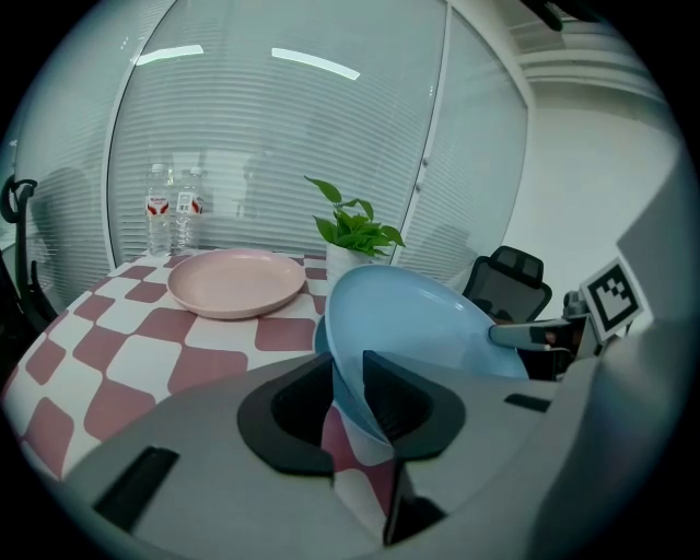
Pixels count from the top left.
front-most of the surface at column 205, row 318, the pink plate at column 235, row 280 = The surface at column 205, row 318
the surface at column 493, row 340 depth estimate = 16 centimetres
camera distance the surface at column 284, row 175 minus the surface at column 482, row 356 = 26 centimetres
the surface at column 292, row 220 distance from viewpoint = 49 centimetres
the surface at column 316, row 255-the surface at column 464, row 326 closer to camera = The surface at column 464, row 326
the surface at column 316, row 255 ↔ the pink plate at column 235, row 280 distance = 29 centimetres
measured distance the surface at column 205, row 318 to the surface at column 464, row 326 = 35 centimetres
